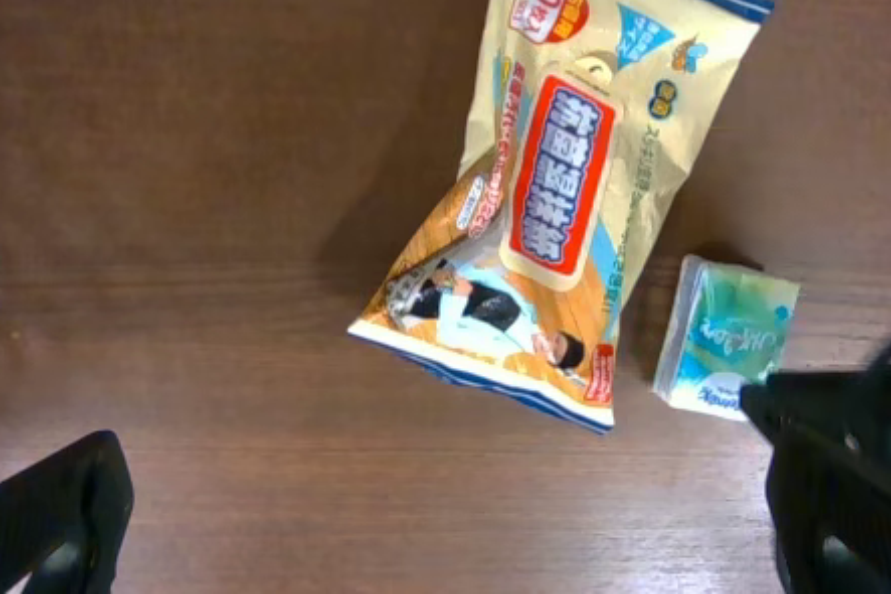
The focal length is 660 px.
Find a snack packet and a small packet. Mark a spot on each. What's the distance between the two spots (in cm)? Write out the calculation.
Snack packet: pixel (620, 31), depth ~ 30.3 cm
Small packet: pixel (731, 313), depth ~ 31.9 cm
Gap in the image plane ~ 14.5 cm
Depth gap = 31.9 - 30.3 = 1.6 cm
Distance = sqrt(gap in the image plane**2 + depth gap**2) = sqrt(14.5**2 + 1.6**2) = 14.6 cm
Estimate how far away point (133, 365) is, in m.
0.324
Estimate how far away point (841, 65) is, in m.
0.340
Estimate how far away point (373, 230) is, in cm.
32.8
